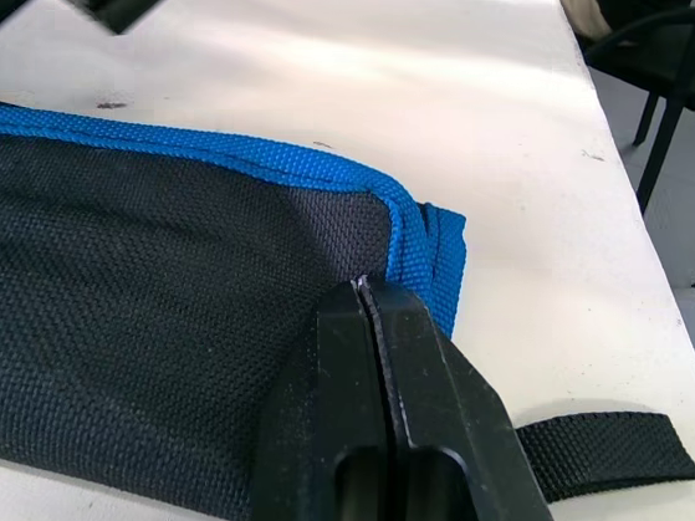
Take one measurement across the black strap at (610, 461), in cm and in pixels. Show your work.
Physical size: about 1.4 cm
Opposite edges: (603, 413), (615, 488)
Size in the image = sqrt((615 - 603)^2 + (488 - 413)^2) = 76 px
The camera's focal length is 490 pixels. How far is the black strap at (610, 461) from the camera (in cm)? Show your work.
Distance from the camera = focal length * physical size / size in the image = 490 * 1.4 / 76 = 9.0 cm
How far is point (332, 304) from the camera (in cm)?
8.6
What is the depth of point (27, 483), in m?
0.081
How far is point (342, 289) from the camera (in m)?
0.094
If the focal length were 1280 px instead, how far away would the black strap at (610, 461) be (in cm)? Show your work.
Distance from the camera = focal length * physical size / size in the image = 1280 * 1.4 / 76 = 23.6 cm
